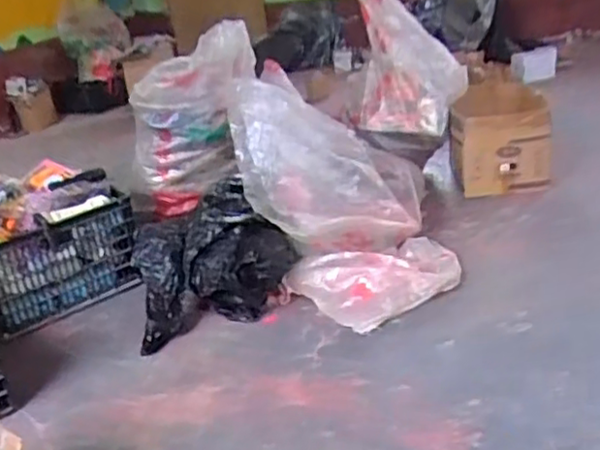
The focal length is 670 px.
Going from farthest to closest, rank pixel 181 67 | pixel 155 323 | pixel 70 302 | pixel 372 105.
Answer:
pixel 372 105 > pixel 181 67 > pixel 70 302 > pixel 155 323

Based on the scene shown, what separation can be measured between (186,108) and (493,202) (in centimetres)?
109.0

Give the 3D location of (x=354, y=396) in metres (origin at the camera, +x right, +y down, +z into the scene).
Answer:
(0.112, 0.356, 1.396)

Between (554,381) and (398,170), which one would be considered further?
(398,170)

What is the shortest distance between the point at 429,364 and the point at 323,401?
258 millimetres

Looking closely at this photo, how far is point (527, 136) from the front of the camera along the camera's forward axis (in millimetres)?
2207

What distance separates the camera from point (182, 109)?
2090 mm

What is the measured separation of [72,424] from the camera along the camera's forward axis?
1.461 m

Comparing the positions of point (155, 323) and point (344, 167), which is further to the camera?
point (344, 167)

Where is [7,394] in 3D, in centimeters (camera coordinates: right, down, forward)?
(-66.3, 38.4, 148.2)

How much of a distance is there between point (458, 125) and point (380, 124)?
273mm

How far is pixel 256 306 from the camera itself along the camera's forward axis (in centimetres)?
175.2

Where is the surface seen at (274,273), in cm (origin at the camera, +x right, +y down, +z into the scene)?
(-7.2, 13.9, 190.0)

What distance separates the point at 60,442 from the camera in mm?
1414

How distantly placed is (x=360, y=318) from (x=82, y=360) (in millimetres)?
722

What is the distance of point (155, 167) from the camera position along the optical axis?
217.0cm

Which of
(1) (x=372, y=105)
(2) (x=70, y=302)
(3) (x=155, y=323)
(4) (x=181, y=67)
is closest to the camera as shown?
(3) (x=155, y=323)

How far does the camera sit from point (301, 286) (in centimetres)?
184.2

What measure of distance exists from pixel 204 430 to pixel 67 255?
76.5 centimetres

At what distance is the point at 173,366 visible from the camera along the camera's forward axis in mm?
1582

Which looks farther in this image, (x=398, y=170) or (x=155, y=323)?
(x=398, y=170)

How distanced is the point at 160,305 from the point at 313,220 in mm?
457

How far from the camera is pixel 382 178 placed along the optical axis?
6.616ft
